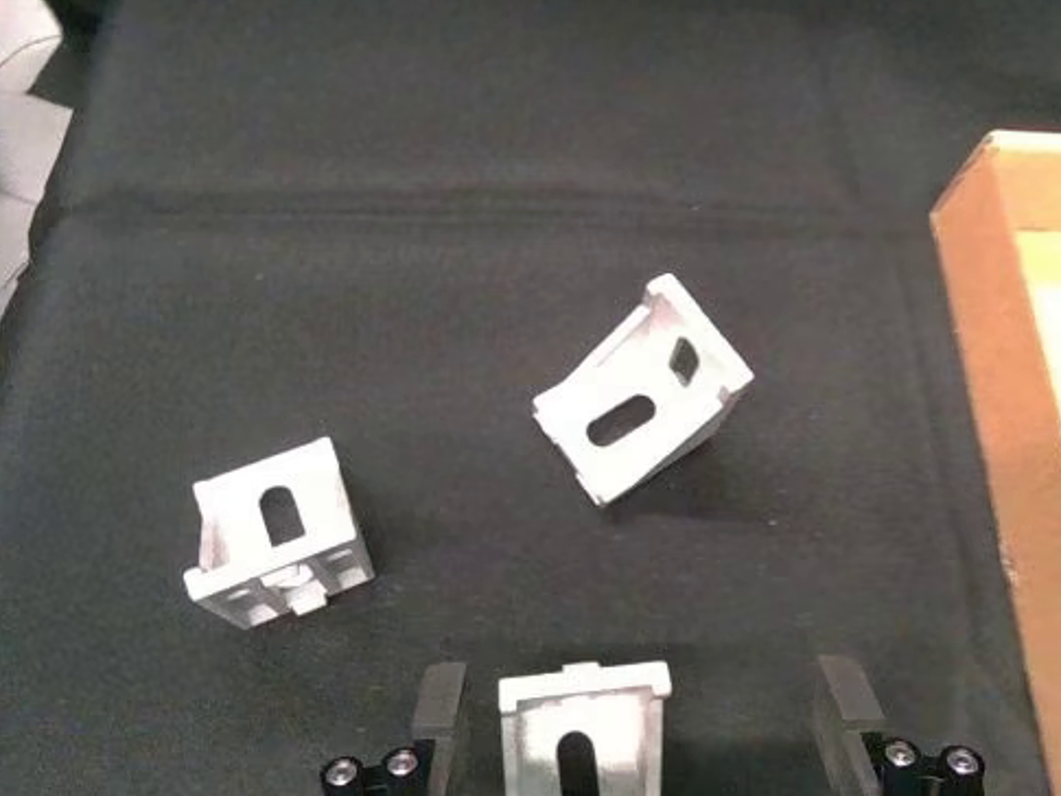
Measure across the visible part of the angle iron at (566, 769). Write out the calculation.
Actual size ≈ 3.4 cm
Opposite edges: (506, 774), (659, 763)
Size in the image = √((659 - 506)² + (774 - 763)²) = 153 px
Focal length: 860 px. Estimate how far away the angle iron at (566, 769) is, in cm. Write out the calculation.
Distance from the camera = focal length × actual size / size in the image = 860 × 3.4 / 153 = 19.1 cm
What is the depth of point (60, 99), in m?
1.123
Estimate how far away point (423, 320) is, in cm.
24.8
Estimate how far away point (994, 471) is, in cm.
24.3
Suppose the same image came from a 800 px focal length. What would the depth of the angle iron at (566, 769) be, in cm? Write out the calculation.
Distance from the camera = focal length × actual size / size in the image = 800 × 3.4 / 153 = 17.8 cm
